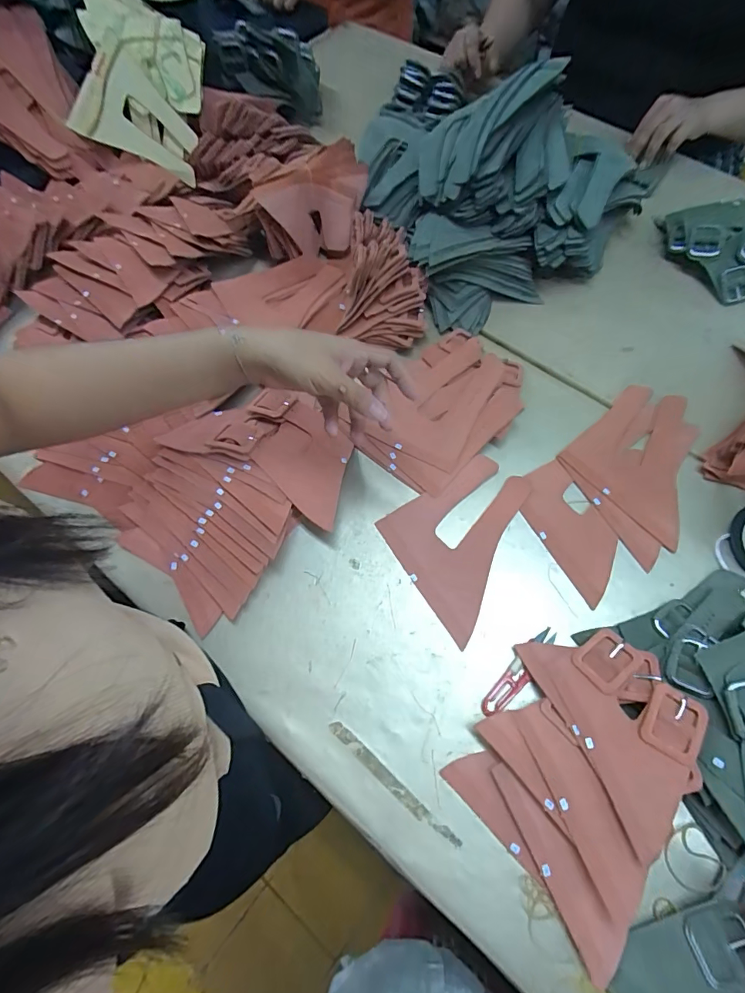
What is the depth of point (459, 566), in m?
0.483
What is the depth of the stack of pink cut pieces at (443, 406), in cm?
53.1
